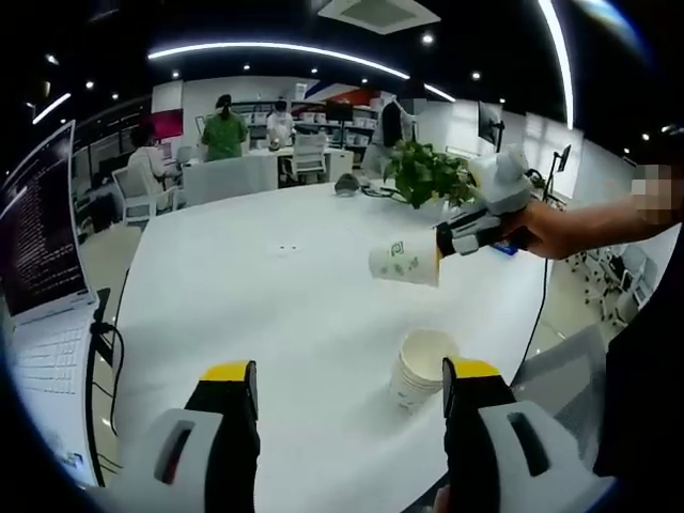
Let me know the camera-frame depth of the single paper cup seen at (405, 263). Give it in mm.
approx. 264 millimeters
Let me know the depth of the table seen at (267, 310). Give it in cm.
approx. 41.0 centimeters
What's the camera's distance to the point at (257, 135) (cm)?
approx. 399.6 centimeters
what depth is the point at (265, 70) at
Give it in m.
approx. 3.353 meters
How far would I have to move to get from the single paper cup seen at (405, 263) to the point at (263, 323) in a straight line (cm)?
approx. 27.8 centimeters
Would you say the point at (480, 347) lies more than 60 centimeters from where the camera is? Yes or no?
no
